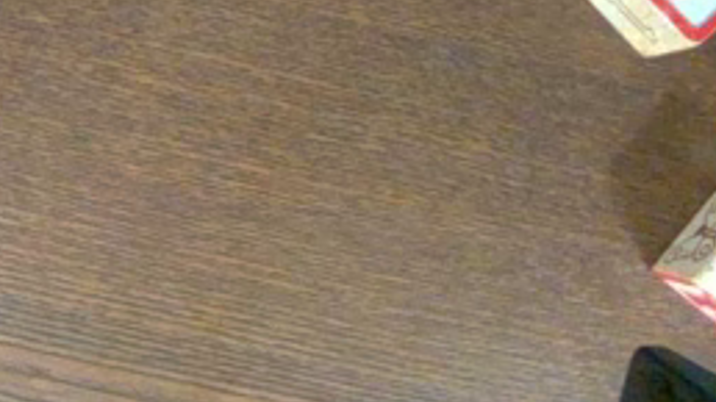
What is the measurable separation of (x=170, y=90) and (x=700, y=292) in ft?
0.509

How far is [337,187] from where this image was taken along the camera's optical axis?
0.275 metres

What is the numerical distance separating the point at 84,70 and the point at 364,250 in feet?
0.330

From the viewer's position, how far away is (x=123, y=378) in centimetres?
27.0

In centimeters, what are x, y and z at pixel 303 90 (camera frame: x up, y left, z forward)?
(3.3, 1.7, 27.3)

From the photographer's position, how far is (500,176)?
0.281 metres

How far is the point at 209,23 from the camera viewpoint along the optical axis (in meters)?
0.268

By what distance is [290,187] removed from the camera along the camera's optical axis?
27.4 centimetres

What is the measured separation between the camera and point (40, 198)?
0.265 m

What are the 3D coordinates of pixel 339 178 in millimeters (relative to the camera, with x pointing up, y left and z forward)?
(7, 6, 275)

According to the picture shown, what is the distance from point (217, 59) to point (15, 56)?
0.063m

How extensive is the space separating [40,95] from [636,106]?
17.9cm

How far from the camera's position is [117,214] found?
0.268 metres

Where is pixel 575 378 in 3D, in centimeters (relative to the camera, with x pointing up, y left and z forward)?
(-5.0, -6.1, 28.6)

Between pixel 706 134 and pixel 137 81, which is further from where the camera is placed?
pixel 706 134

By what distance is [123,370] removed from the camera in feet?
0.887

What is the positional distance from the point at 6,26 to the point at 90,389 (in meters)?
0.114

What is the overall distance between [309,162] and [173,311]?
0.061m

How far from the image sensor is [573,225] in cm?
28.4
